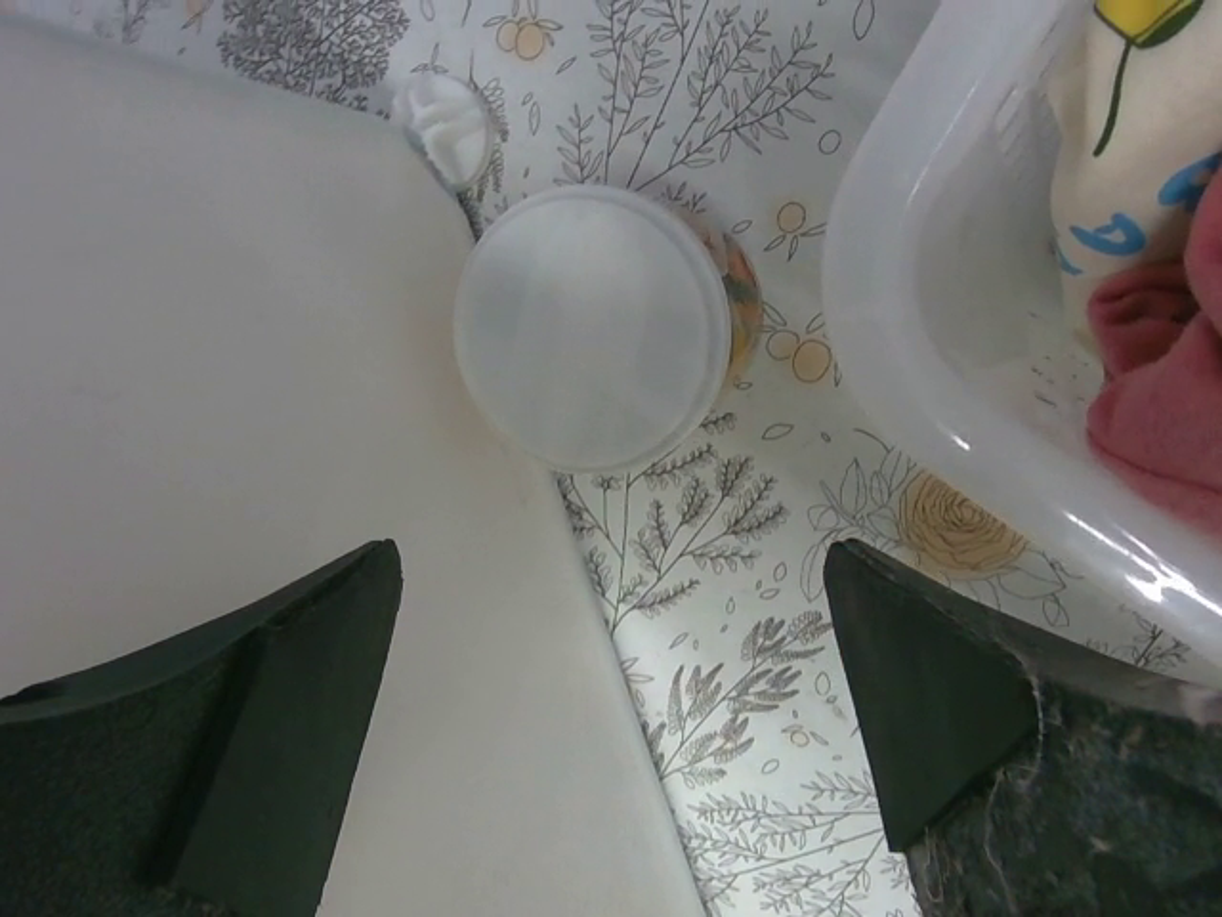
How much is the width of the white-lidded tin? 0.066 m
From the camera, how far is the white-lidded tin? 0.169 m
